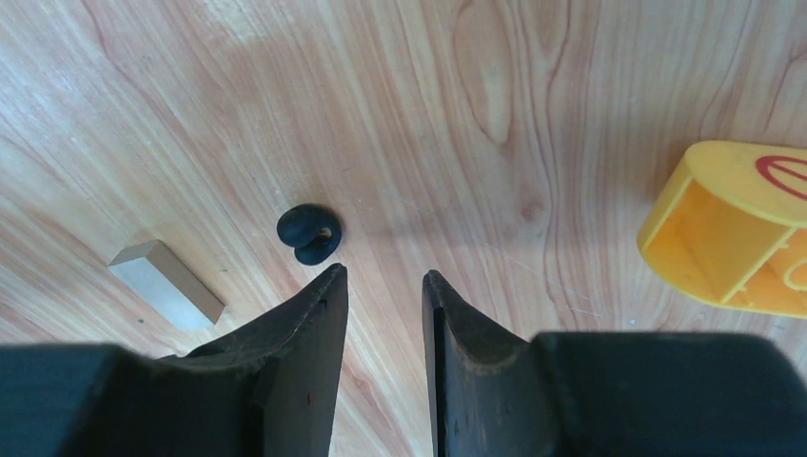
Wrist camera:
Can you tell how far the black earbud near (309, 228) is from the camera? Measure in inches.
6.1 in
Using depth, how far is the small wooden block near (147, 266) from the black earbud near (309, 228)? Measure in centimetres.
8.2 cm
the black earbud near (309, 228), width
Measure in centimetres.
2.1 cm
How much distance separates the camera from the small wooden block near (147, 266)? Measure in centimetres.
17.8 cm
